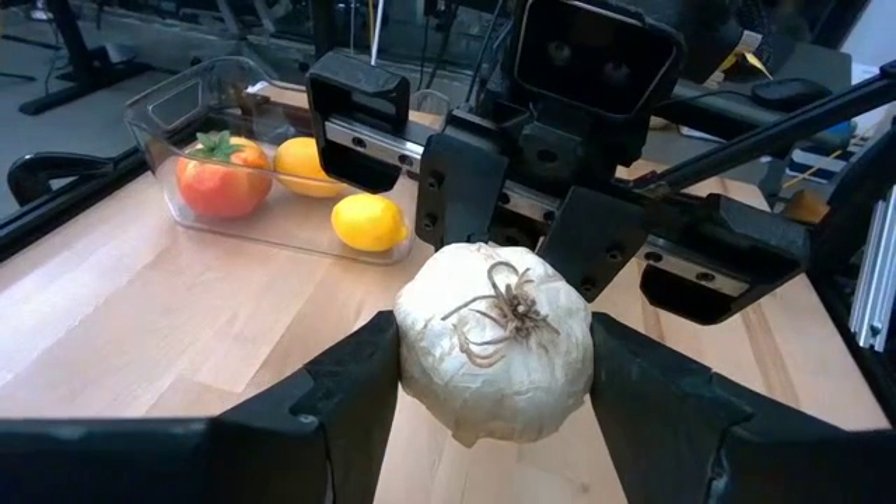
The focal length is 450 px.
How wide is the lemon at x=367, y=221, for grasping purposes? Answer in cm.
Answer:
5.8 centimetres
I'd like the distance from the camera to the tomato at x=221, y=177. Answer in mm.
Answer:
386 millimetres
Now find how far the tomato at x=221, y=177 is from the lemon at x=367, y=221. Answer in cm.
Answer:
13.1 centimetres
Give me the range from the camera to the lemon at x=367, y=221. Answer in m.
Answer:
0.390 metres
